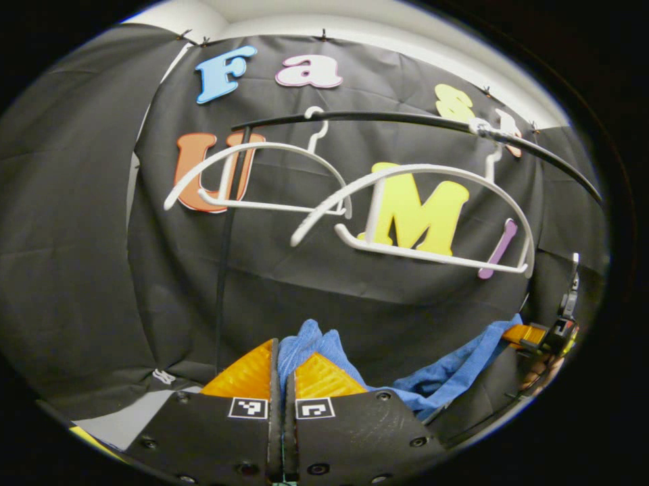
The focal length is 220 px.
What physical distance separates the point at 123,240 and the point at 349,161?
2.615 feet

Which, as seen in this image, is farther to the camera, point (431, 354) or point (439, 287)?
point (431, 354)

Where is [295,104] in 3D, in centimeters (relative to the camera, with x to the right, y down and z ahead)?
(-6.5, -48.3, 53.3)

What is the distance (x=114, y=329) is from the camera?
0.457m

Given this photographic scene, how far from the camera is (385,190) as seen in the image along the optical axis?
0.566m

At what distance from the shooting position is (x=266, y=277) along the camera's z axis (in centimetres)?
60.9

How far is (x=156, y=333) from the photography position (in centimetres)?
65.0

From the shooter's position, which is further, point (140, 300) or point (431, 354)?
point (431, 354)

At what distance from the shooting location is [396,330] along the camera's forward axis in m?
0.689

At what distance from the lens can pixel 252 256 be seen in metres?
0.594

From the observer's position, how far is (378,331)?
67.6cm

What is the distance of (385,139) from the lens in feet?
1.874

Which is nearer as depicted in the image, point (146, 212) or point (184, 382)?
point (146, 212)

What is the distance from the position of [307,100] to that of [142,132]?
579 mm

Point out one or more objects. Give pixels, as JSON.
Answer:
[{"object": "blue garment", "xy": [435, 379]}]

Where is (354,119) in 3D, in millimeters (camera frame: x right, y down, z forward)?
(48, -181, 238)

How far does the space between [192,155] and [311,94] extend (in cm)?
43.7

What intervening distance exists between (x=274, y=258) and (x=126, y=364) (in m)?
0.893
